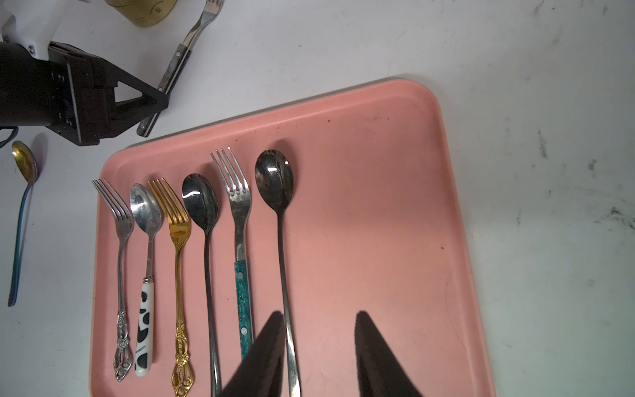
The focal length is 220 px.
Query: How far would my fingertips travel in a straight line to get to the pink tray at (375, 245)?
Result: About 112mm from the pink tray.
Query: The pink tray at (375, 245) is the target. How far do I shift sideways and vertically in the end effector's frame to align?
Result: You'd move 49mm right and 35mm down.
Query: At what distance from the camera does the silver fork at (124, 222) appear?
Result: That's 264mm.
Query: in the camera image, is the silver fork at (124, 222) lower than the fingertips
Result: No.
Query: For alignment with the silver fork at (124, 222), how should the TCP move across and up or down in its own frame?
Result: Go 231mm left and 56mm down.
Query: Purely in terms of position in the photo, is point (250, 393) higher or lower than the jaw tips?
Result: Point (250, 393) is lower in the photo.
